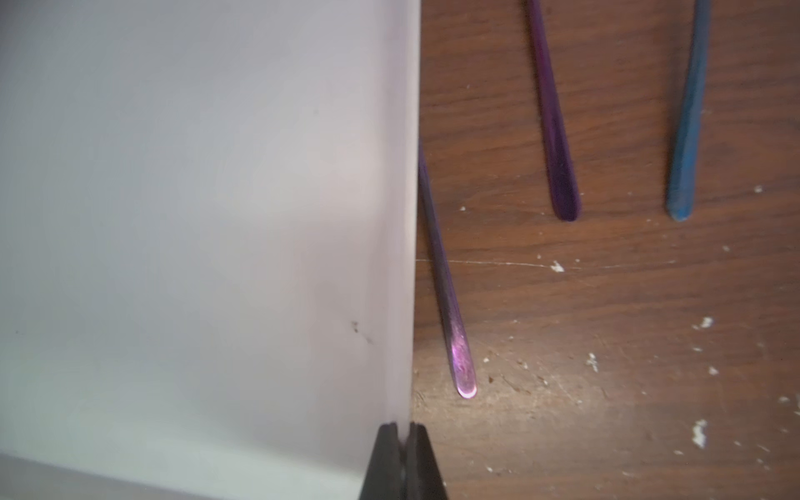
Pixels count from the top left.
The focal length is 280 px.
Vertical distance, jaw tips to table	4.9 cm.
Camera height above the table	14.1 cm.
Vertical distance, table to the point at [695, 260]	0.0 cm.
